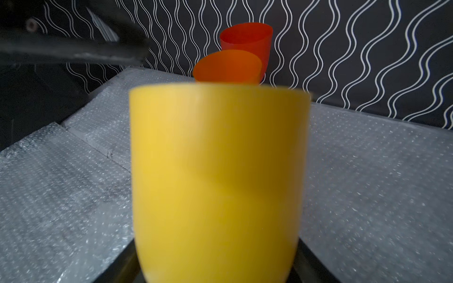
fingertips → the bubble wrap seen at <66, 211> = 337 millimeters.
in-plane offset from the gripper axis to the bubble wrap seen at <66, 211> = 275 millimeters to the left, then 144 millimeters down.
